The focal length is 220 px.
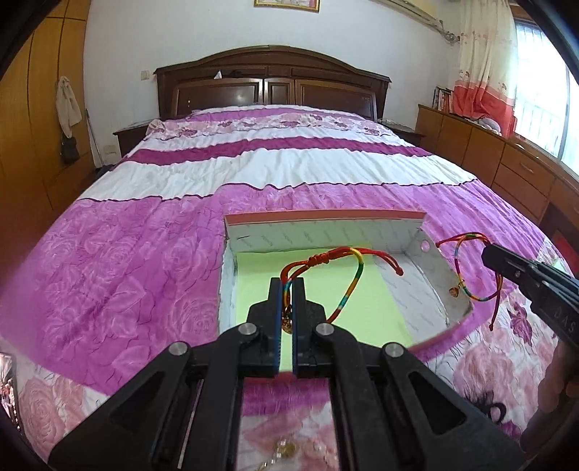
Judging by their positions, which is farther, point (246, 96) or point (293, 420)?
point (246, 96)

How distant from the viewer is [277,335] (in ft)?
0.250

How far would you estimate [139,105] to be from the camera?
1414mm

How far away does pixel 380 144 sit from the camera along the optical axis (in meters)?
0.947

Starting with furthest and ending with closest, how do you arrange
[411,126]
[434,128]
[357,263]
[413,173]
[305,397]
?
[411,126], [434,128], [413,173], [357,263], [305,397]

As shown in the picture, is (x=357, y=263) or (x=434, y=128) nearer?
(x=357, y=263)

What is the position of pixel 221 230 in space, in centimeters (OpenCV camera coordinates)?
(-10.2, -0.2, 34.0)

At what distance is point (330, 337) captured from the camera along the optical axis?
6.8 centimetres

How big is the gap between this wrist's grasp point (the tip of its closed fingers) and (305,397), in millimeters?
125

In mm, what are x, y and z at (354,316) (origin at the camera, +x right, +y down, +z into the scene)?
(80, 98, 237)

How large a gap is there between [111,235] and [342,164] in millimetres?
617

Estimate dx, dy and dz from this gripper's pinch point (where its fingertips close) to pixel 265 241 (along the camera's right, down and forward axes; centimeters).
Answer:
(-2.6, -2.2, 14.6)

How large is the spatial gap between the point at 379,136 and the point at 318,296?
3.947 ft

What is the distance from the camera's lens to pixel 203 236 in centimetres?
32.3

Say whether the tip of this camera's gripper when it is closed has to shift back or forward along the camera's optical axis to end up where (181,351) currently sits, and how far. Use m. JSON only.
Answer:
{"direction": "back", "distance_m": 0.069}

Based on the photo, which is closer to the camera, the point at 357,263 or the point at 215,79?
the point at 357,263

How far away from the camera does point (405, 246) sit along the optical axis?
312 mm

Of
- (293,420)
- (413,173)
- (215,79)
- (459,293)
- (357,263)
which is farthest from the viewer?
(215,79)

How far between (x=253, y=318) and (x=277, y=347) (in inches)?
0.74

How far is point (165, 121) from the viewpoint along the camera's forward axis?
1114mm

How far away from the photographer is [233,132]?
958mm

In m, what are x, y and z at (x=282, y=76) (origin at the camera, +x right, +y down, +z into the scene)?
(-0.027, -1.255, 1.499)

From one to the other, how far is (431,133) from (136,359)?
245.8cm

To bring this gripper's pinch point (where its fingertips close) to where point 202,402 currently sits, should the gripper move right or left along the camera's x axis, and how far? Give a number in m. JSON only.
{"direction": "left", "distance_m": 0.021}

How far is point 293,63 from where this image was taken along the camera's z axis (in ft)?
4.718

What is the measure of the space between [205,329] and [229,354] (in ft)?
0.582

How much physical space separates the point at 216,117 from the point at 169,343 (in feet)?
4.354
